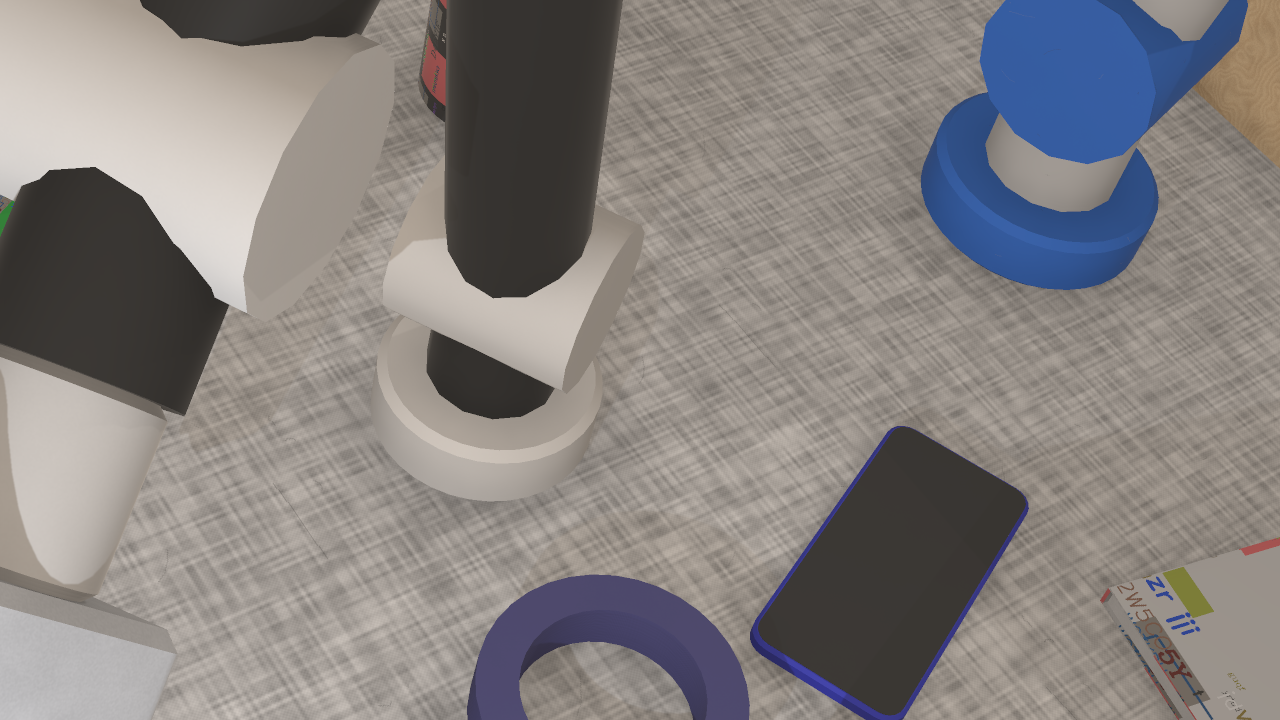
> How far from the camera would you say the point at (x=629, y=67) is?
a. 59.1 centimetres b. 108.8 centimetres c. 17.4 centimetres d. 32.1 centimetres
b.
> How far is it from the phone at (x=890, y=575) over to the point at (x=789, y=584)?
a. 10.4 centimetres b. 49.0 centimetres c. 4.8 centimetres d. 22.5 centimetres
c.
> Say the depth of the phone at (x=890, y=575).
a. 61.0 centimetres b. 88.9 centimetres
b.
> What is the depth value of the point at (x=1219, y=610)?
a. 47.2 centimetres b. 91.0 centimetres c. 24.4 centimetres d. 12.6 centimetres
b.
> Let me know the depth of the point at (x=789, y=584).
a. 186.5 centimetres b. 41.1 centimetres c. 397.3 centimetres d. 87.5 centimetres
d.
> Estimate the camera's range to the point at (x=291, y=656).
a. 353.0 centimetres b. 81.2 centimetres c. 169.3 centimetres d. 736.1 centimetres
b.
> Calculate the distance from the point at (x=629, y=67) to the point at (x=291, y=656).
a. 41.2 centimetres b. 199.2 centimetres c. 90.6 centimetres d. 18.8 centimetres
a.
